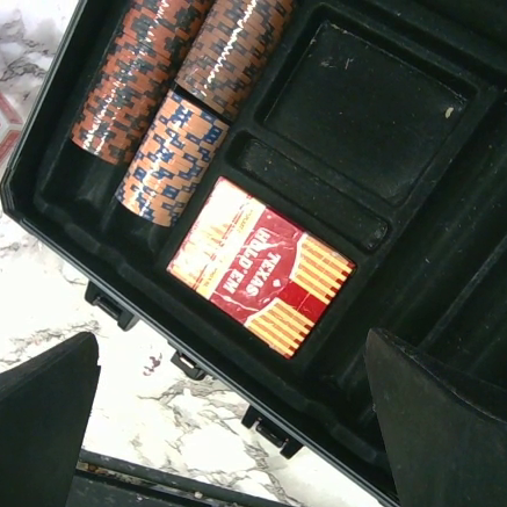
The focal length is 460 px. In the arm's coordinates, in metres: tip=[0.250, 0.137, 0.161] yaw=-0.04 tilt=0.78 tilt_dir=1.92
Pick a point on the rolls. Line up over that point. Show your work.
Rolls: at (172, 160)
Going straight down, the gripper lands at: (309, 287)
Error right in the image ~ -0.072 m
Error up in the image ~ 0.069 m
Image right, in the arm's axes = (cos(yaw), sin(yaw)) = (cos(-0.04), sin(-0.04)) = (0.999, -0.040)
Image up, in the arm's axes = (-sin(yaw), cos(yaw)) = (0.040, 0.999)
Move = error right * image right + error up * image up = -0.072 * (0.999, -0.040) + 0.069 * (0.040, 0.999) = (-0.069, 0.072) m
Target = tip + move = (0.250, 0.137) + (-0.069, 0.072) = (0.181, 0.209) m
Length of the move = sqrt((-0.069)**2 + 0.072**2) = 0.100 m
Lined up before moving (within 0.02 m)? 0.100 >= 0.02, so no
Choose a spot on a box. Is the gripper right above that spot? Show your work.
Box: at (261, 265)
Going straight down, the gripper lands at: (309, 287)
Error right in the image ~ -0.027 m
Error up in the image ~ 0.011 m
Image right, in the arm's axes = (cos(yaw), sin(yaw)) = (cos(-0.04), sin(-0.04)) = (0.999, -0.040)
Image up, in the arm's axes = (-sin(yaw), cos(yaw)) = (0.040, 0.999)
Move = error right * image right + error up * image up = -0.027 * (0.999, -0.040) + 0.011 * (0.040, 0.999) = (-0.027, 0.012) m
Target = tip + move = (0.250, 0.137) + (-0.027, 0.012) = (0.223, 0.149) m
Length of the move = sqrt((-0.027)**2 + 0.012**2) = 0.030 m
Lined up (within 0.02 m)? 0.030 >= 0.02, so no
